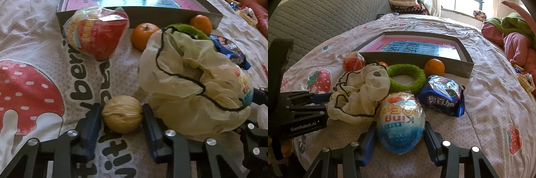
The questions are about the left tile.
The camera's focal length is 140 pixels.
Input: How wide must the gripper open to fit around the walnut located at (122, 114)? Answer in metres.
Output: 0.032 meters
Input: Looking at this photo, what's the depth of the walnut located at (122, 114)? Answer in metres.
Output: 0.100 meters
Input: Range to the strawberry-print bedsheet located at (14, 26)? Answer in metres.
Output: 0.170 meters
